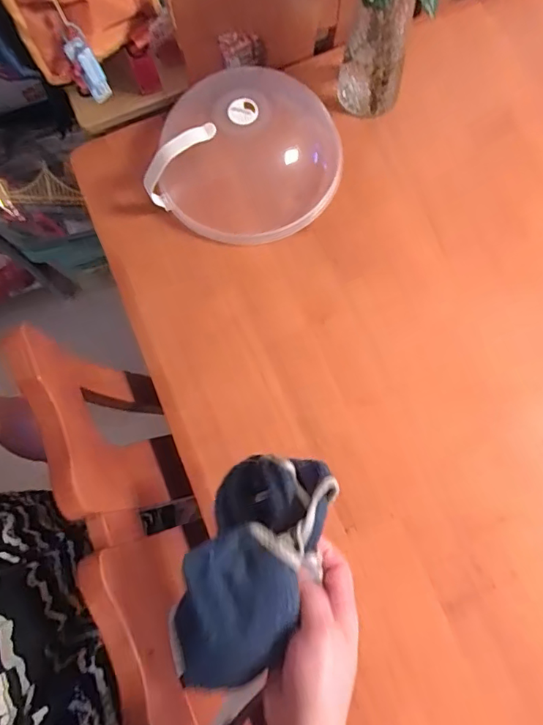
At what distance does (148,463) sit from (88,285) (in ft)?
3.62

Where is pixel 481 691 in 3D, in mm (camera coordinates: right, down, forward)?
(223, 350, 550)

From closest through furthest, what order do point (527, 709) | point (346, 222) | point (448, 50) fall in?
point (527, 709)
point (346, 222)
point (448, 50)

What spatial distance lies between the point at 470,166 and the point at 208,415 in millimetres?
477

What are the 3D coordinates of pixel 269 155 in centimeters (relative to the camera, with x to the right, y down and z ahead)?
(-0.2, -26.9, 67.2)

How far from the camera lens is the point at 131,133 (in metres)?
0.78

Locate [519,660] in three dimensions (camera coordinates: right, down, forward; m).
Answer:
(0.265, 0.318, 0.553)

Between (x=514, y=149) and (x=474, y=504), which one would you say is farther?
(x=514, y=149)

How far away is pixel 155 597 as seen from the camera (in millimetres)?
516

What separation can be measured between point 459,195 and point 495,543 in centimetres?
43.0

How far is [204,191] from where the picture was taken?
0.69 metres

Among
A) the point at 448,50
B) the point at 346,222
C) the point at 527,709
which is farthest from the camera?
the point at 448,50

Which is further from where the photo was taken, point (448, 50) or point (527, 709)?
point (448, 50)

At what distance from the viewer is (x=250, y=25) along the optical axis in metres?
0.71

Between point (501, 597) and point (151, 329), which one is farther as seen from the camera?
point (151, 329)

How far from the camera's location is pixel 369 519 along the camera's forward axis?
0.60 meters

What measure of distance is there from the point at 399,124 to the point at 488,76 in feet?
0.48

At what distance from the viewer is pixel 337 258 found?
0.66 m

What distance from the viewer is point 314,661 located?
1.127ft

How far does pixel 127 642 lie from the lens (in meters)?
0.43

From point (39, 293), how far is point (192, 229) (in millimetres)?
957

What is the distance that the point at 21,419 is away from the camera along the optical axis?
0.59 meters

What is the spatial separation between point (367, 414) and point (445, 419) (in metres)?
0.09
